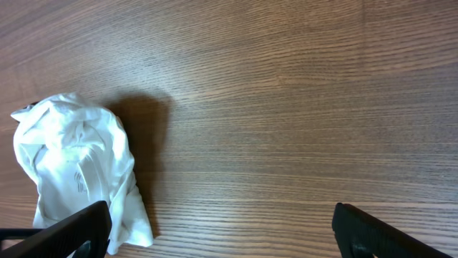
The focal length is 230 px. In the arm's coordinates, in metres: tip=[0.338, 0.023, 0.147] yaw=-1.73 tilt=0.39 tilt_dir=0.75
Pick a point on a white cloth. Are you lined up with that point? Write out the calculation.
White cloth: at (75, 158)
Spot straight below the gripper: (274, 134)
Offset right in the image ≈ -0.194 m
Offset up in the image ≈ -0.025 m
Image right, in the arm's axes = (cos(yaw), sin(yaw)) = (cos(-1.73), sin(-1.73)) = (-0.159, -0.987)
Image up, in the arm's axes = (-sin(yaw), cos(yaw)) = (0.987, -0.159)
Move = offset right × image right + offset up × image up = -0.194 × (-0.159, -0.987) + (-0.025) × (0.987, -0.159) = (0.006, 0.195) m
New position = tip + move = (0.338, 0.023) + (0.006, 0.195) = (0.344, 0.218) m
Distance to move = √(0.006² + 0.195²) = 0.195 m
Lined up (within 0.02 m)? 0.195 ≥ 0.02, so no
